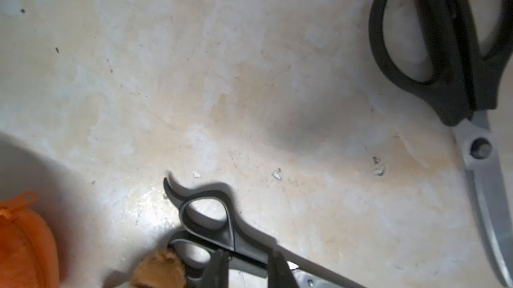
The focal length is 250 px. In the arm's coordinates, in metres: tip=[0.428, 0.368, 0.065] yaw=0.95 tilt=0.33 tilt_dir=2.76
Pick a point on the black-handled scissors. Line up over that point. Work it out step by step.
Black-handled scissors: at (460, 89)
Spot straight below the gripper: (244, 209)
Error right in the picture ≈ 0.103 m
Error up in the picture ≈ 0.065 m
Picture right, in the arm's axes = (cos(yaw), sin(yaw)) = (cos(0.95), sin(0.95)) = (0.582, 0.813)
Picture up, in the arm's axes = (-sin(yaw), cos(yaw)) = (-0.813, 0.582)
Move = error right · picture right + error up · picture up = 0.103 · (0.582, 0.813) + 0.065 · (-0.813, 0.582) = (0.007, 0.122) m
Target = tip + move = (0.428, 0.368) + (0.007, 0.122) = (0.435, 0.490) m
Length of the move = √(0.007² + 0.122²) = 0.122 m
Lined up before moving (within 0.02 m)? 0.122 ≥ 0.02, so no
